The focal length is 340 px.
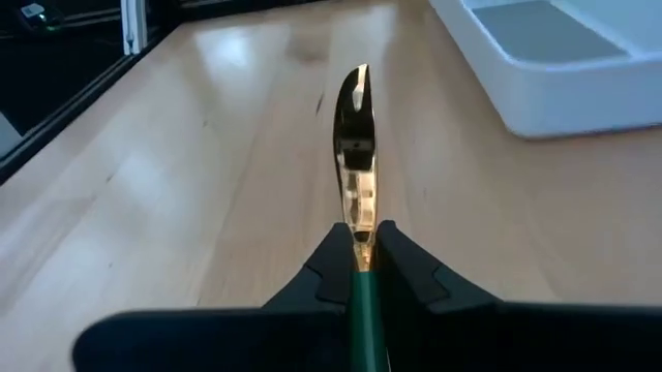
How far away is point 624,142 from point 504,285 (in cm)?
11.9

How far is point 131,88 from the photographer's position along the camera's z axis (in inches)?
14.29

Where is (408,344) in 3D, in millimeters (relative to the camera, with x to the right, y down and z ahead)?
(16, 33, 69)

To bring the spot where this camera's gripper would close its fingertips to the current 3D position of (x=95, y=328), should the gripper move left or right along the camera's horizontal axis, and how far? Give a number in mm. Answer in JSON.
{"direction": "left", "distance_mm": 34}

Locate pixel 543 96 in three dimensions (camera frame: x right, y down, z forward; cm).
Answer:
(10.7, -4.4, 16.6)

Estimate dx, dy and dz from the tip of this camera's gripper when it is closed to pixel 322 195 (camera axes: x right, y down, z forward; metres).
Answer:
(-0.015, -0.013, 0.079)

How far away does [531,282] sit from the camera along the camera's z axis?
13.2 centimetres

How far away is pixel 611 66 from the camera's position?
0.490ft

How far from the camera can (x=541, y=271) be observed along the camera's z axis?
13.5cm

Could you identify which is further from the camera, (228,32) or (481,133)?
(228,32)

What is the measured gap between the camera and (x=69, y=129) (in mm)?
312

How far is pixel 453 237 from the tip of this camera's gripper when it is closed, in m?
0.064

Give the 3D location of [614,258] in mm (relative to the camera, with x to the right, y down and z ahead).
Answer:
(114, 29, 133)

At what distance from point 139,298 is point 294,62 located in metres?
0.257

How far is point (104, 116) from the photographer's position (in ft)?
1.049

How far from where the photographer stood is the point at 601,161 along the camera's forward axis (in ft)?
0.563

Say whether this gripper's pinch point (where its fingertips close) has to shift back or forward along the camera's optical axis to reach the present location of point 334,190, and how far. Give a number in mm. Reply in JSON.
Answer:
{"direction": "forward", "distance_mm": 80}

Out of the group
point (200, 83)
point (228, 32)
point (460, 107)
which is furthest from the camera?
point (228, 32)

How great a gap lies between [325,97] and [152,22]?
1.154ft

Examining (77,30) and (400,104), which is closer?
(400,104)

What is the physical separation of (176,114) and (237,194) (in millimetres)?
142

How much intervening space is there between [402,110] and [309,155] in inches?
2.99

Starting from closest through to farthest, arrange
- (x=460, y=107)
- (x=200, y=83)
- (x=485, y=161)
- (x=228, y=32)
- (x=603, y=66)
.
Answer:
(x=603, y=66) < (x=485, y=161) < (x=460, y=107) < (x=200, y=83) < (x=228, y=32)

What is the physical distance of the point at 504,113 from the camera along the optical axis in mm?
192

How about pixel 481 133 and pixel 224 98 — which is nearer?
pixel 481 133

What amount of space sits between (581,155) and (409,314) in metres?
0.166

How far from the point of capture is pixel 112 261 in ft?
0.585
